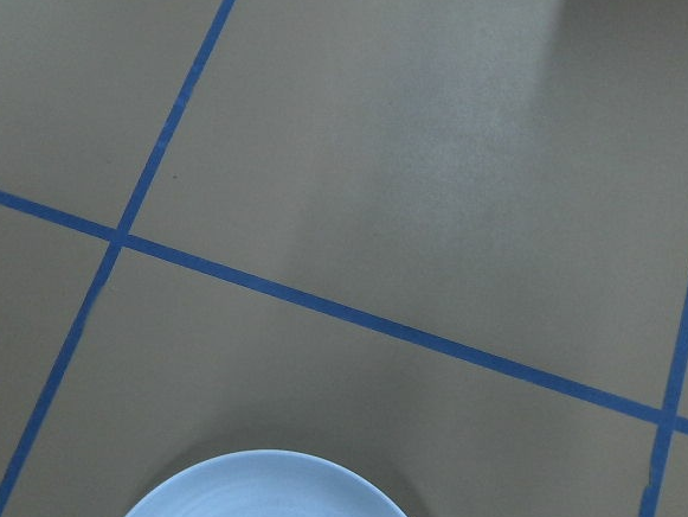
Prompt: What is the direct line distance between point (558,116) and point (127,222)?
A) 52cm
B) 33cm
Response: B)

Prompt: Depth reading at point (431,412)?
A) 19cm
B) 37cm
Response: B)

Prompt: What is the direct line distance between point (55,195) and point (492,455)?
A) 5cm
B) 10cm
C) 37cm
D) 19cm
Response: C)

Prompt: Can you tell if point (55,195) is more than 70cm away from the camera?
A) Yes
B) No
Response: B)

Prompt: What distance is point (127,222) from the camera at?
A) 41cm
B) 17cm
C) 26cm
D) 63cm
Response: A)

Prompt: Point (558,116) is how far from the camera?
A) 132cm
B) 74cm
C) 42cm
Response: C)

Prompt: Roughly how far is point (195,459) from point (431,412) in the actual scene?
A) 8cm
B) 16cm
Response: B)

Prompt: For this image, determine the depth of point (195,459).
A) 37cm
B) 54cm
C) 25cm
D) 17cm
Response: A)

